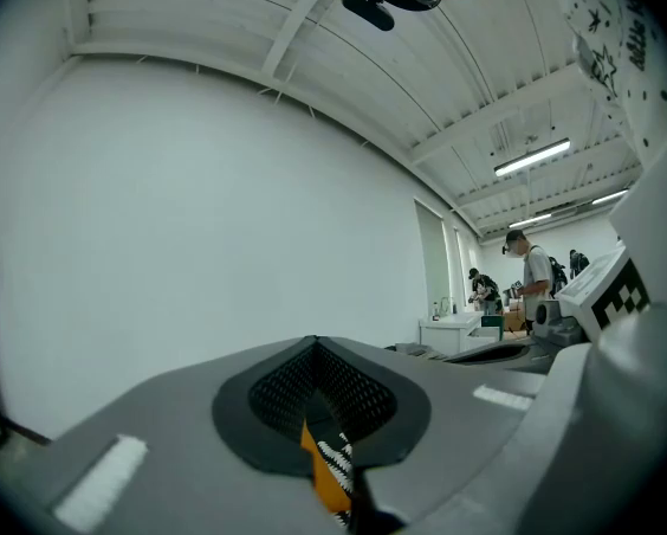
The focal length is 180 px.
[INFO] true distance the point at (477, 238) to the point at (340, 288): 549.9 cm
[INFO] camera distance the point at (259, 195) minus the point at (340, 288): -25.6 cm
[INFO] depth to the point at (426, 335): 163.7 cm
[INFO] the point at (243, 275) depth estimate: 82.3 cm
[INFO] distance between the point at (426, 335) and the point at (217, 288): 180.7 cm
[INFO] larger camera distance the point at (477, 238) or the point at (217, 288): the point at (477, 238)
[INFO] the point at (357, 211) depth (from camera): 140.3 cm
